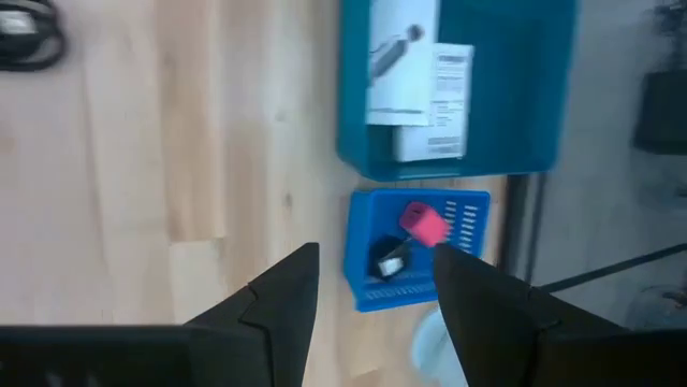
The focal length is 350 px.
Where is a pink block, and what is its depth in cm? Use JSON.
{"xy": [423, 221], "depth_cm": 36.1}
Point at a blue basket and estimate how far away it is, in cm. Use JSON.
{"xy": [397, 289], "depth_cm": 35.7}
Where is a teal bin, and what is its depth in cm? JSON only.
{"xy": [519, 32], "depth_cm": 41.1}
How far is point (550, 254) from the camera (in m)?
2.007
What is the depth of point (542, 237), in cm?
193.5
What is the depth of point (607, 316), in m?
2.479
